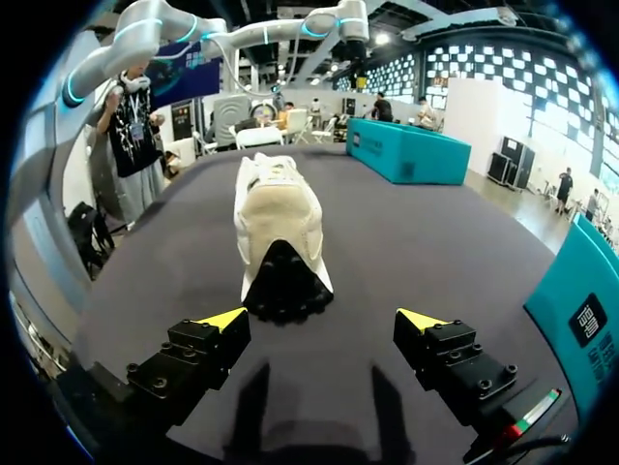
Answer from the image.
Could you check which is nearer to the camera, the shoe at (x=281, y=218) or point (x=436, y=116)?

the shoe at (x=281, y=218)

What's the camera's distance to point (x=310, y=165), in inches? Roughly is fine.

approx. 23 in

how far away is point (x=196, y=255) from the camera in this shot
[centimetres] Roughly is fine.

approx. 25 cm

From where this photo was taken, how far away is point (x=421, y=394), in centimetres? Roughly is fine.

approx. 12 cm

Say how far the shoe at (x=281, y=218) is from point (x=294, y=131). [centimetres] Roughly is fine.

approx. 307 cm

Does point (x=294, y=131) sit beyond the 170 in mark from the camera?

no

